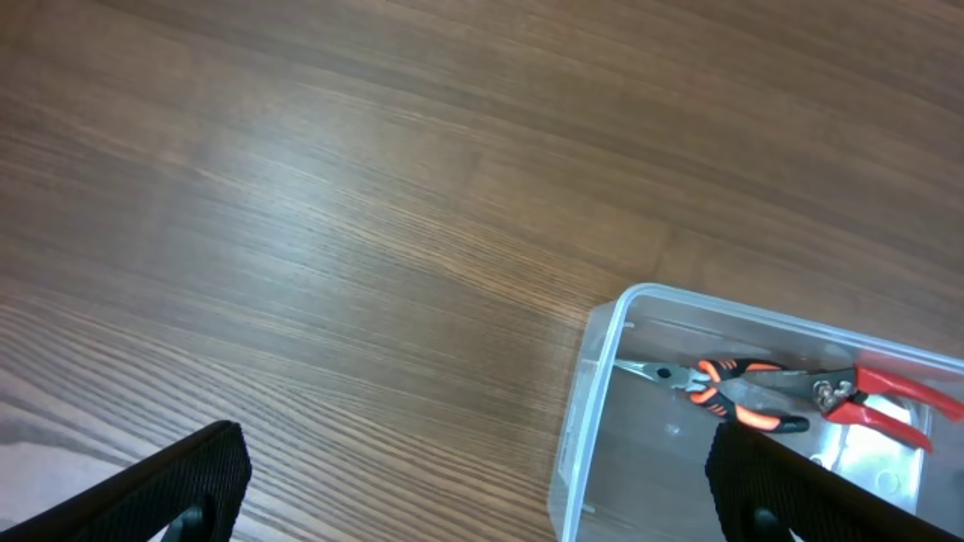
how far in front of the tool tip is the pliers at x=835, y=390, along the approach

approximately 21.3 cm

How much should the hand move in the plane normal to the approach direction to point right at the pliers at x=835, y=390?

right by 26.0 cm, down by 16.4 cm

